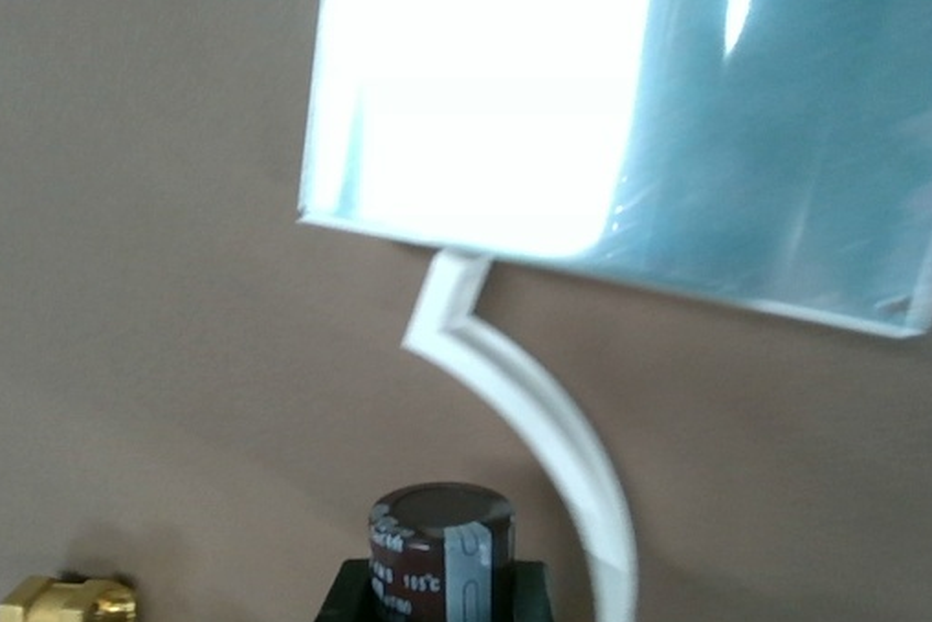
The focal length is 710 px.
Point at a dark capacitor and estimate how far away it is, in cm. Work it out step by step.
Pixel: (441, 608)
Endpoints: (377, 615), (507, 615)
Size in the image = 507 − 377 = 130 px
Actual size ≈ 2.6 cm
Distance = focal length × actual size / size in the image = 710 × 2.6 / 130 = 14.2 cm
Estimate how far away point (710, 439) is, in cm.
18.4
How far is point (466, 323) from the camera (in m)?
0.187
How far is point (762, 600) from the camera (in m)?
0.189
